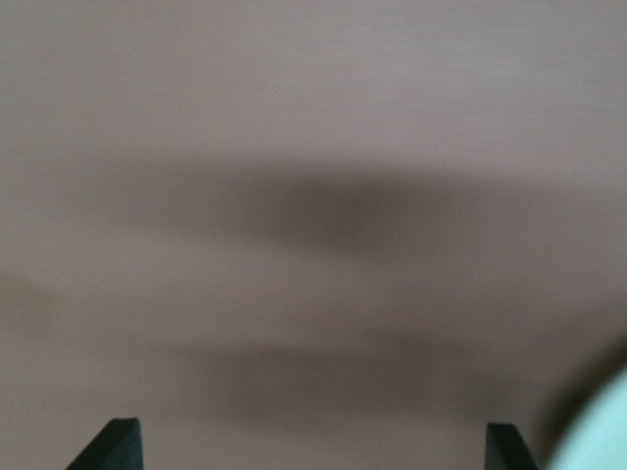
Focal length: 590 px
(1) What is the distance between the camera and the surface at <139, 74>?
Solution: Roughly 23.4cm from the viewpoint.
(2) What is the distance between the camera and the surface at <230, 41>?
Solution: Roughly 22.7cm from the viewpoint.
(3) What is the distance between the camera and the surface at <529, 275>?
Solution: Roughly 22.7cm from the viewpoint.
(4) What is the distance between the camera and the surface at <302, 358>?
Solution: Roughly 24.8cm from the viewpoint.
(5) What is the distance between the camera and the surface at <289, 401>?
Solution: Roughly 25.2cm from the viewpoint.
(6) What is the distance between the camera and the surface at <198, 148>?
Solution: Roughly 23.7cm from the viewpoint.
